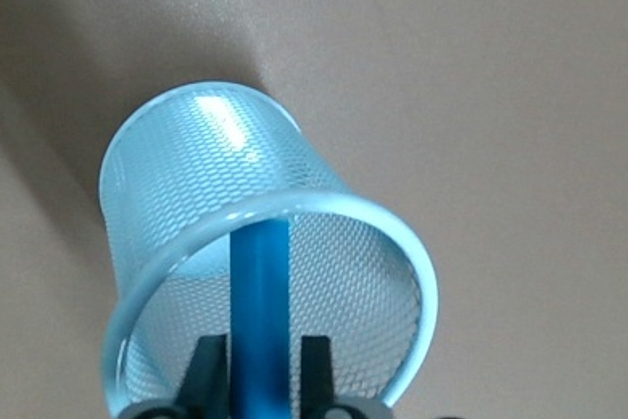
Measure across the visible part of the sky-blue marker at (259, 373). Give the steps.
Actual span ≈ 1.4 cm
Endpoints: (230, 374), (288, 373)
Span in the image = √((288 − 230)² + (374 − 373)²) = 58 px
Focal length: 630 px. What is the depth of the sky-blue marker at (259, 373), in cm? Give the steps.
Distance = focal length × actual span ÷ span in the image = 630 × 1.4 ÷ 58 = 15.2 cm
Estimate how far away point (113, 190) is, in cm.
19.8
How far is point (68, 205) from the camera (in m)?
0.226
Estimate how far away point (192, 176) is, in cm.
15.9
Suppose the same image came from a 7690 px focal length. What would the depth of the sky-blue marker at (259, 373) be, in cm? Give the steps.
Distance = focal length × actual span ÷ span in the image = 7690 × 1.4 ÷ 58 = 185.6 cm
